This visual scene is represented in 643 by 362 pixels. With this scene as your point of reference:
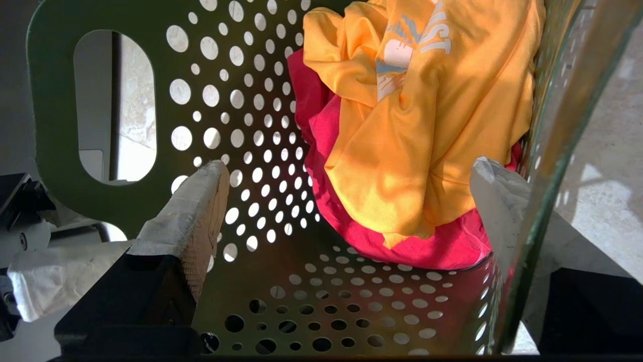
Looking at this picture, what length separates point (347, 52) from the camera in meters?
0.310

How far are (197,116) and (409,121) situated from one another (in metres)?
0.164

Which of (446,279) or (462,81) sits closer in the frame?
(462,81)

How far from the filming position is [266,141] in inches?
12.25

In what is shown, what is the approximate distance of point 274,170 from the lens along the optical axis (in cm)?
32.6

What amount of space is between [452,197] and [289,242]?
175mm

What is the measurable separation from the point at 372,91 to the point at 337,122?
0.144 feet

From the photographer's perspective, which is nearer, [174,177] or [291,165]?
[174,177]

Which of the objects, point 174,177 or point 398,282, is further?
point 398,282

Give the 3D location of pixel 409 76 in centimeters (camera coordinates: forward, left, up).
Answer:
(26.5, -7.1, 8.6)

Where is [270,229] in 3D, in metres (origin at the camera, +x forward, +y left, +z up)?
(0.336, 0.055, -0.049)

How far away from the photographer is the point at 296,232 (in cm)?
37.3

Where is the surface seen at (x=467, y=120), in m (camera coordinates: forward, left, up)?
(0.285, -0.127, 0.054)

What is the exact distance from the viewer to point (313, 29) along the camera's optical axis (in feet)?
1.031

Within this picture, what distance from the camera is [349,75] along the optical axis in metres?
0.285

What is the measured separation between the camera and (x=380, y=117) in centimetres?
27.2

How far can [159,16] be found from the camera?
0.204m

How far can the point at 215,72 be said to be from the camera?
0.246m

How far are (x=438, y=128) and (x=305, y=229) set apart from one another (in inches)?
7.62

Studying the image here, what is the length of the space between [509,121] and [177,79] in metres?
0.265

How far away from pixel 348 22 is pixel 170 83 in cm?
17.5
